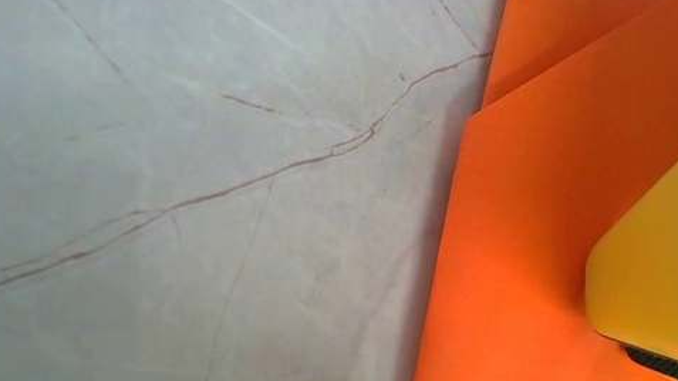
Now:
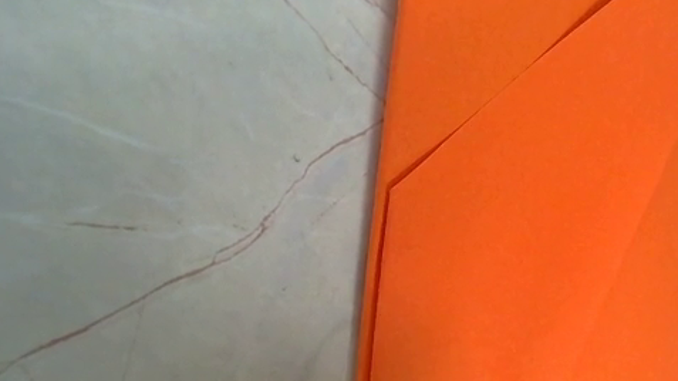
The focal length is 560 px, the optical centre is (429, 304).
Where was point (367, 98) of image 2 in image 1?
[459, 37]
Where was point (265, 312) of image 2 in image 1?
[367, 207]
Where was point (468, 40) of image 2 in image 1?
[540, 2]
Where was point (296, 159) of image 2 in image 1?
[402, 78]
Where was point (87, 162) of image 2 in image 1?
[242, 46]
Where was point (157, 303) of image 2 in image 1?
[283, 181]
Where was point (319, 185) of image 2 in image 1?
[418, 104]
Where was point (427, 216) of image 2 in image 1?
[501, 147]
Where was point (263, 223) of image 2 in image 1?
[372, 128]
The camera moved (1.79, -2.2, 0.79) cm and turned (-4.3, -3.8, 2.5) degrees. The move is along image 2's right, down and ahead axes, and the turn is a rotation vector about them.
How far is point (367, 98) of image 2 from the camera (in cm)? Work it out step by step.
In image 1: (459, 37)
Lens distortion: small
With the camera's turn undone = (459, 37) rotated by (4.3, 3.8, -2.5) degrees = (485, -20)
Parallax in x = 485 − 367 = 118 px
Pixels from centre = 485 − 429 = 56 px
Depth = (focal length × move right − pixels from centre × move ahead) / parallax = (560 × 1.79 − 56 × 0.79) / 118 = (1002.4 − 44.24) / 118 = 958.16 / 118 = 8.1 cm
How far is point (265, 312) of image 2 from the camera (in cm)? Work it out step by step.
In image 1: (367, 207)
Lens distortion: small
With the camera's turn undone = (367, 207) rotated by (4.3, 3.8, -2.5) degrees = (399, 166)
Parallax in y = 166 − 312 = -146 px
Pixels from centre = 166 − 304 = -138 px
Depth = (focal length × move down − pixels from centre × move ahead) / parallax = (560 × (-2.2) − (-138) × 0.79) / (-146) = (-1232 − (-109.02)) / (-146) = -1122.98 / (-146) = 7.7 cm
